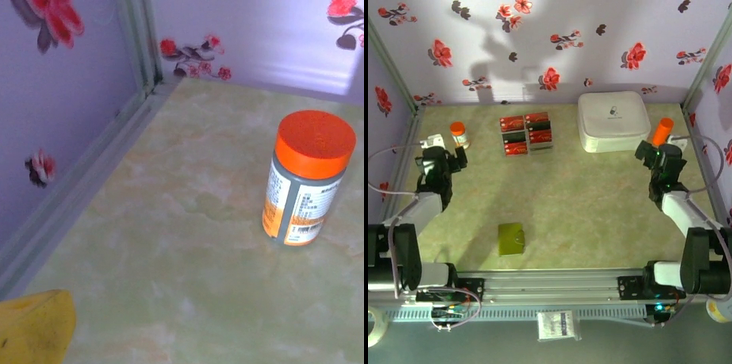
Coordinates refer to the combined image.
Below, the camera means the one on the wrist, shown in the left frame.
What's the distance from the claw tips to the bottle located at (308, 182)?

About 13.0 centimetres straight-line.

